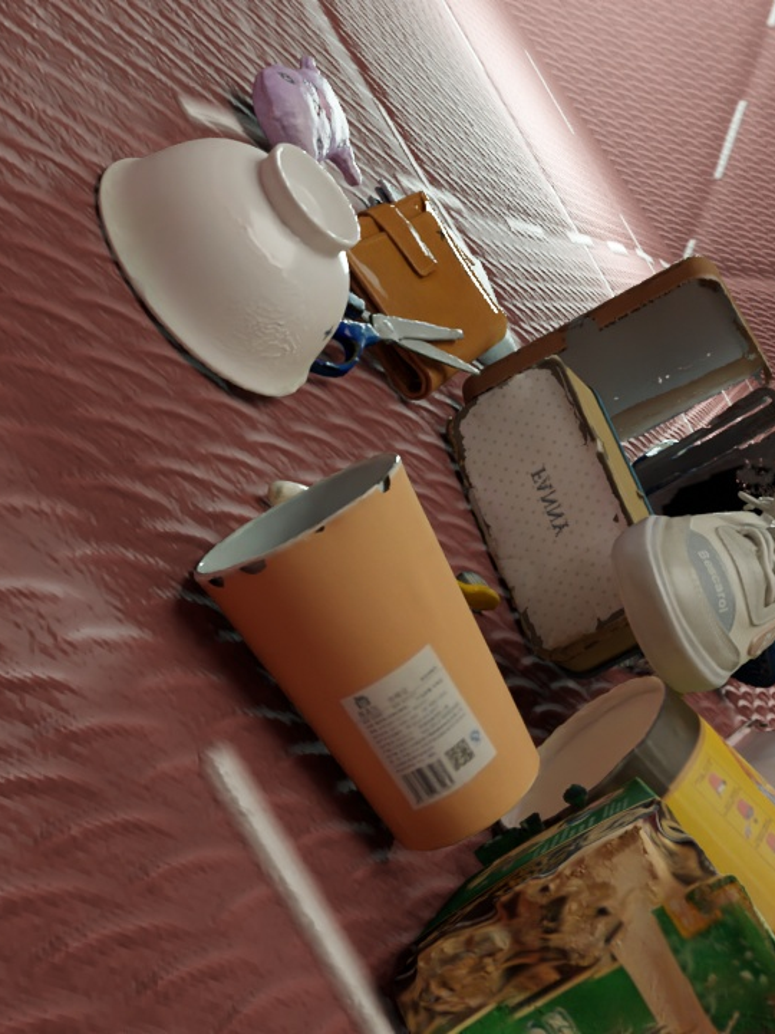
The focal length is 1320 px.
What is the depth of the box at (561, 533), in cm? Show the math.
Edge pixels: (503, 378), (624, 660)
Actual span ≈ 17.3 cm
Apparent span = √((624 - 503)² + (660 - 378)²) = 307 px
Depth = focal length · actual span / apparent span = 1320 · 17.3 / 307 = 74.4 cm
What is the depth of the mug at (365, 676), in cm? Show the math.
Edge pixels: (284, 500), (457, 844)
Actual span ≈ 13.3 cm
Apparent span = √((457 - 284)² + (844 - 500)²) = 385 px
Depth = focal length · actual span / apparent span = 1320 · 13.3 / 385 = 45.6 cm
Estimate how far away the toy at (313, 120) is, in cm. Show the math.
Edge pixels: (302, 57), (352, 185)
Actual span ≈ 8.1 cm
Apparent span = √((352 - 302)² + (185 - 57)²) = 137 px
Depth = focal length · actual span / apparent span = 1320 · 8.1 / 137 = 78.0 cm
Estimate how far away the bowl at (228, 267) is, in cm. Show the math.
Edge pixels: (102, 228), (360, 228)
Actual span ≈ 10.8 cm
Apparent span = 360 - 102 = 258 px
Depth = focal length · actual span / apparent span = 1320 · 10.8 / 258 = 55.3 cm
